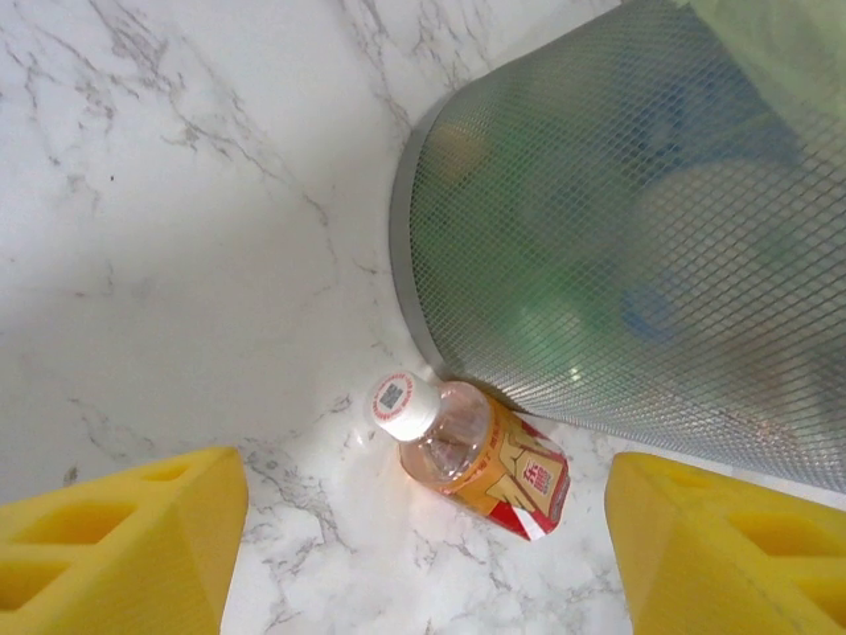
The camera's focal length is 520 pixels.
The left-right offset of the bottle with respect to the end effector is two centimetres right.
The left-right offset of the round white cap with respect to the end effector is one centimetre left.
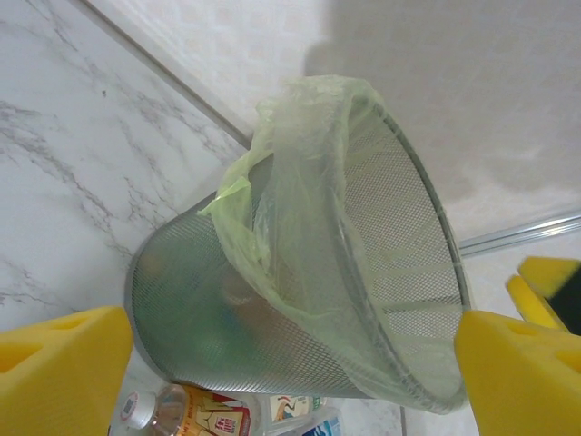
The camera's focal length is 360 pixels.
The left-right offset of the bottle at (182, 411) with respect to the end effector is ten centimetres left.
